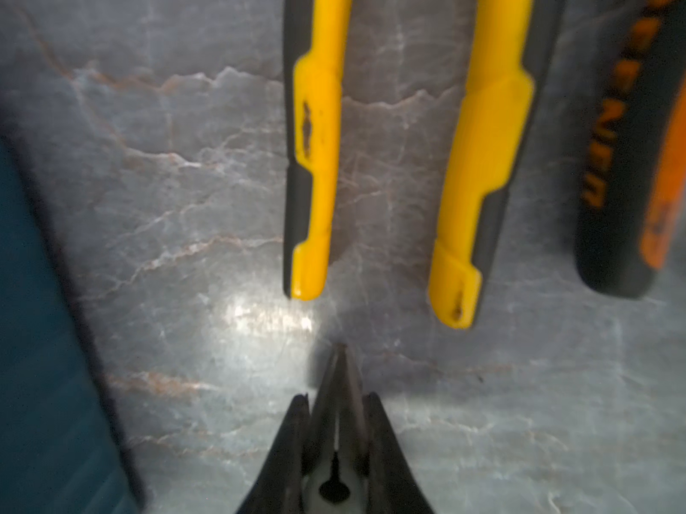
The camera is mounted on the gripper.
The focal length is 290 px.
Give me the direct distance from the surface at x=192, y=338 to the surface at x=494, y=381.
10.4cm
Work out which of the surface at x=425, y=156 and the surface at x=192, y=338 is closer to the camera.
the surface at x=425, y=156
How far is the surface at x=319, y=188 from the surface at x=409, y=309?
4.6cm
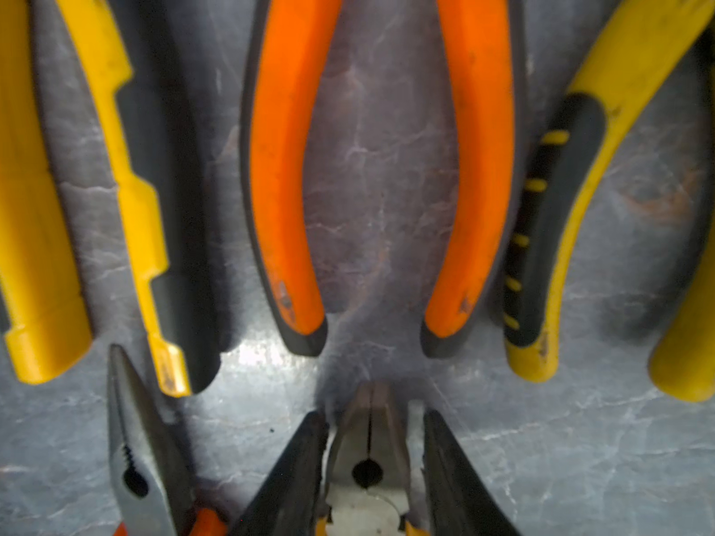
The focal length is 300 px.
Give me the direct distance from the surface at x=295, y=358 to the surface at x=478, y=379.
5.6cm
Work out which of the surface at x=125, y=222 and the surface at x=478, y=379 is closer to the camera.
the surface at x=125, y=222
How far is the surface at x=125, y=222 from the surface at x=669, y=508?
18.4cm
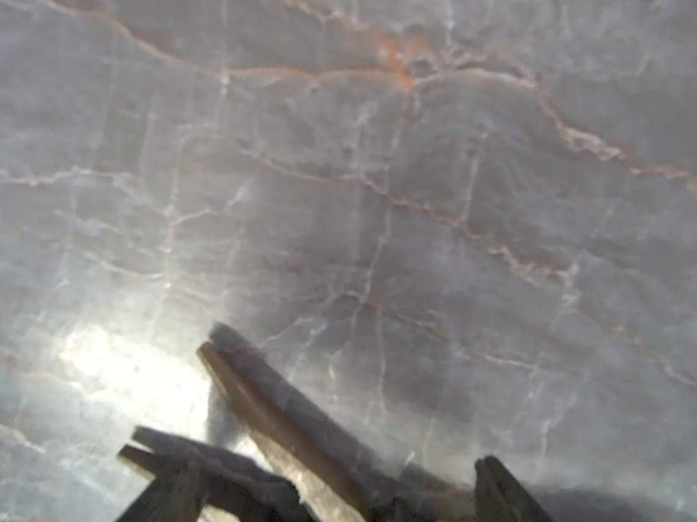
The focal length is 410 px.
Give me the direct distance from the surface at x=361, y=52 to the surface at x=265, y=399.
7.7cm
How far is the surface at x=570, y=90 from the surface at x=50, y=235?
11.5cm
